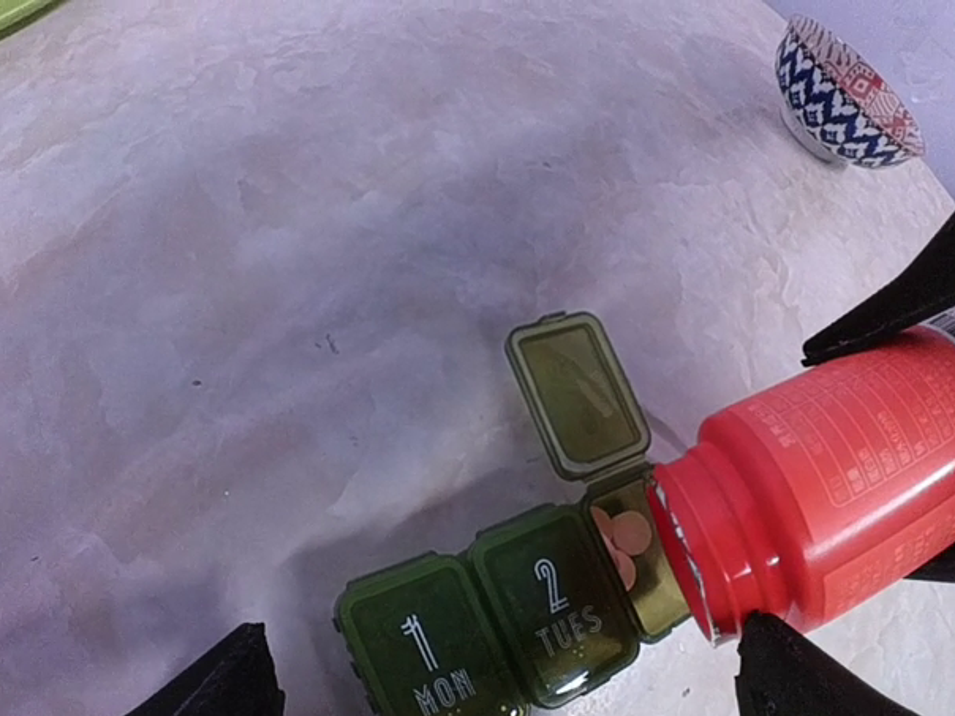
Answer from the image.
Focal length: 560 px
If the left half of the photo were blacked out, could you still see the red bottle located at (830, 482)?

Yes

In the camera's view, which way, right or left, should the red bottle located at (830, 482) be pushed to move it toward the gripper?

Left

